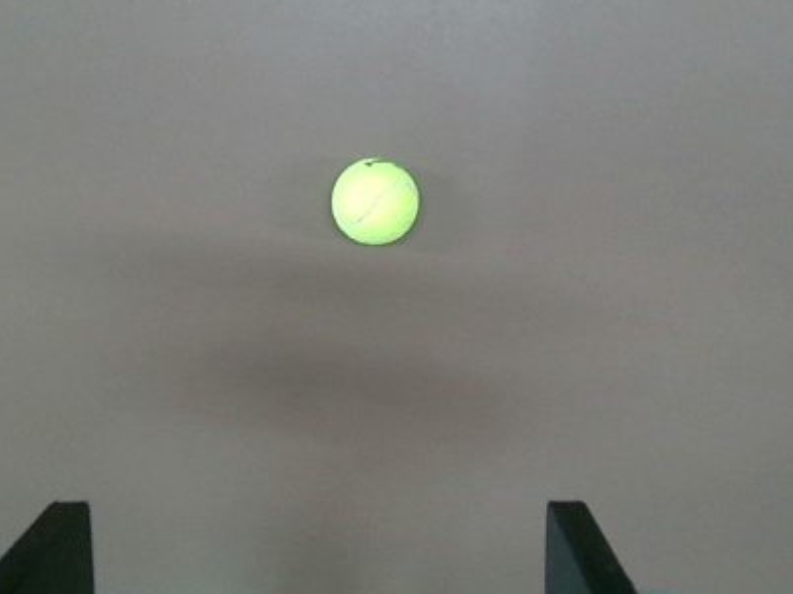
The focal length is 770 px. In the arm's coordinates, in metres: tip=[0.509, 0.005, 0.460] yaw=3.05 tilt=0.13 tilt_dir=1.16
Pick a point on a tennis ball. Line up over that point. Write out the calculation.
Tennis ball: at (374, 193)
Where the gripper would land: (378, 187)
Error right in the image ≈ -0.003 m
Error up in the image ≈ -0.004 m
Image right, in the arm's axes = (cos(yaw), sin(yaw)) = (cos(3.05), sin(3.05)) = (-0.996, 0.091)
Image up, in the arm's axes = (-sin(yaw), cos(yaw)) = (-0.091, -0.996)
Move = error right × image right + error up × image up = -0.003 × (-0.996, 0.091) + (-0.004) × (-0.091, -0.996) = (0.003, 0.004) m
Target = tip + move = (0.509, 0.005) + (0.003, 0.004) = (0.512, 0.009) m
Length of the move = √(0.003² + 0.004²) = 0.005 m
Lined up already (within 0.02 m)? 0.005 < 0.02, so yes
